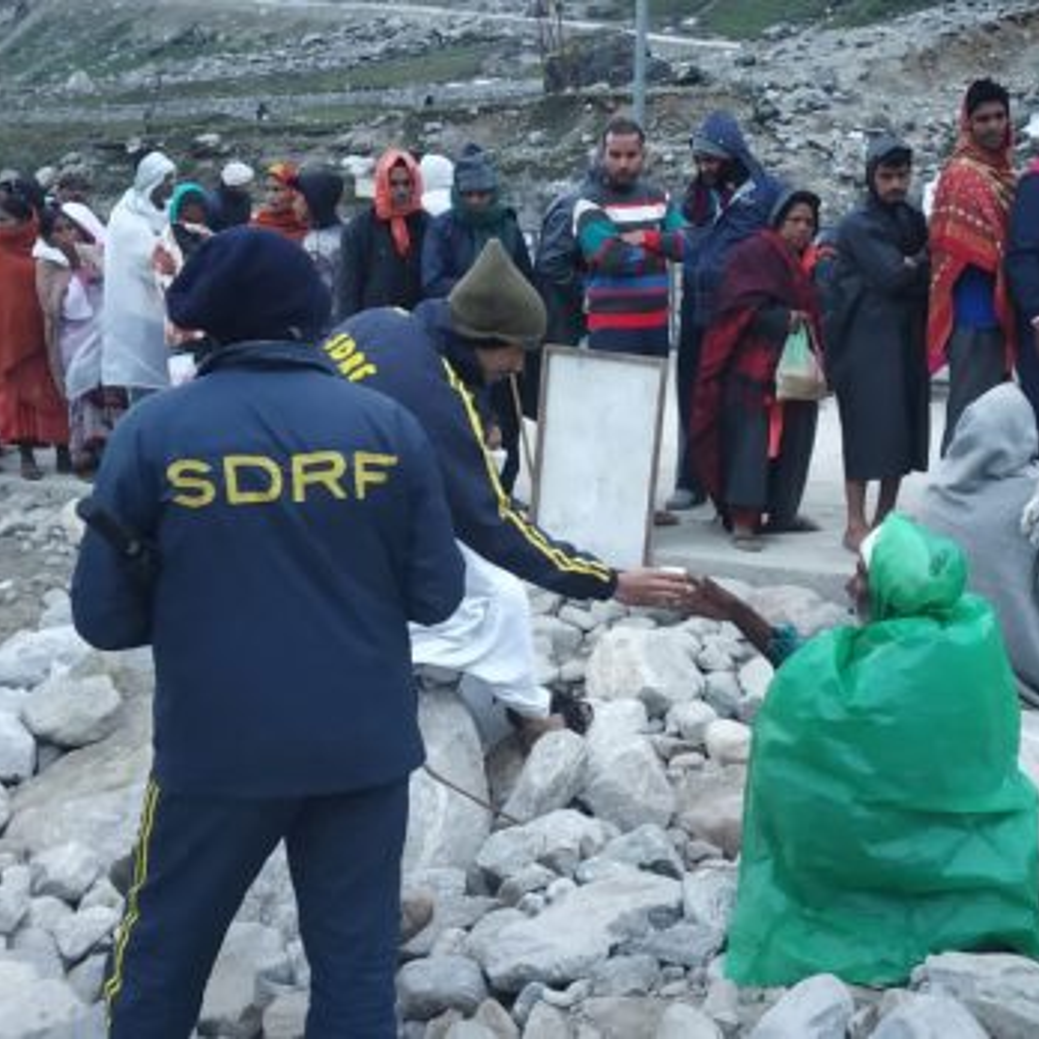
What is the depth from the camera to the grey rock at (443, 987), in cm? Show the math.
Edges: (397, 987), (488, 987)
Real span across the view ~ 19.9 cm
Span in pixels = 488 - 397 = 91 px
Focal length ~ 1700 px
Depth = focal length * real span / span in pixels = 1700 * 19.9 / 91 = 371.8 cm
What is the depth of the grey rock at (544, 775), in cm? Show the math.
Edges: (569, 729), (517, 822)
Real span across the view ~ 29.7 cm
Span in pixels = sqrt((569 - 517)**2 + (822 - 729)**2) = 107 px
Depth = focal length * real span / span in pixels = 1700 * 29.7 / 107 = 471.9 cm
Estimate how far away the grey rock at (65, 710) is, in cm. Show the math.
Edges: (21, 710), (119, 710)
Real span across the view ~ 30.0 cm
Span in pixels = 119 - 21 = 98 px
Depth = focal length * real span / span in pixels = 1700 * 30.0 / 98 = 520.4 cm
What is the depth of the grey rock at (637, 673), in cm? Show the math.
Edges: (585, 675), (702, 675)
Real span across the view ~ 37.8 cm
Span in pixels = 702 - 585 = 117 px
Depth = focal length * real span / span in pixels = 1700 * 37.8 / 117 = 549.2 cm
